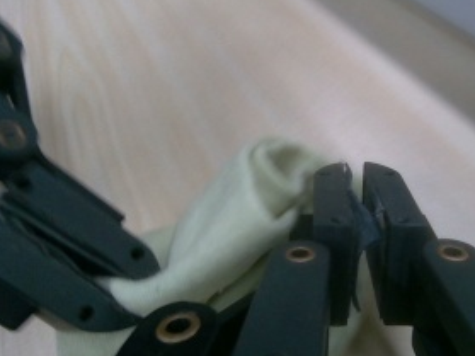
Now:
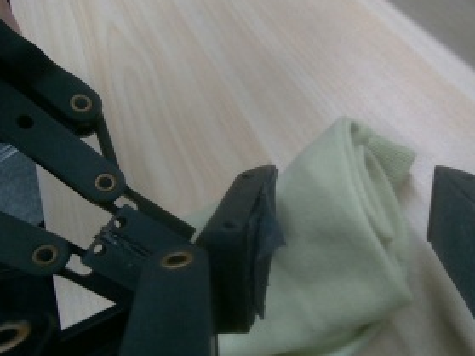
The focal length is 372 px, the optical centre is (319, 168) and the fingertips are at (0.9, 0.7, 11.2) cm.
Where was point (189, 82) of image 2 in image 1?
[143, 108]
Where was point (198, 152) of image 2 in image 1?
[147, 182]
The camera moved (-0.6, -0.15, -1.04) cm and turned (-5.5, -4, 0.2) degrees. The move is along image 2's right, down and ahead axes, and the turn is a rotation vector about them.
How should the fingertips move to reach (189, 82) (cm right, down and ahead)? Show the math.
In image 1: (143, 108)
Lens distortion: small
Without the rotation = (143, 108) rotated by (5.5, 4, -0.2) degrees = (170, 74)
Disparity in x = 170 - 189 = -19 px
Pixels from centre = 170 - 319 = -149 px
Depth = (focal length · move right - pixels from centre · move ahead) / disparity = (372 · (-0.6) - (-149) · (-1.04)) / (-19) = (-223.2 - 154.96) / (-19) = -378.16 / (-19) = 19.9 cm
Right of the camera = (x - centre x) · depth / focal length = (189 - 319) · 19.9 / 372 = -7.0 cm
Down from the camera = (y - centre y) · depth / focal length = (82 - 168) · 19.9 / 372 = -4.6 cm
Offset = (right, down, depth) - fingertips = (-7.0, -4.6, 19.9) - (0.9, 0.7, 11.2) = (-7.9, -5.3, 8.7) cm
Would the fingertips close on that exact spot? no
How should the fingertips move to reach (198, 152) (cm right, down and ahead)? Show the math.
In image 1: (147, 182)
Lens distortion: small
Without the rotation = (147, 182) rotated by (5.5, 4, -0.2) degrees = (177, 147)
Disparity in x = 177 - 198 = -21 px
Pixels from centre = 177 - 319 = -142 px
Depth = (focal length · move right - pixels from centre · move ahead) / disparity = (372 · (-0.6) - (-142) · (-1.04)) / (-21) = (-223.2 - 147.68) / (-21) = -370.88 / (-21) = 17.7 cm
Right of the camera = (x - centre x) · depth / focal length = (198 - 319) · 17.7 / 372 = -5.8 cm
Down from the camera = (y - centre y) · depth / focal length = (152 - 168) · 17.7 / 372 = -0.8 cm
Offset = (right, down, depth) - fingertips = (-5.8, -0.8, 17.7) - (0.9, 0.7, 11.2) = (-6.7, -1.5, 6.5) cm
Would the fingertips close on that exact spot? no
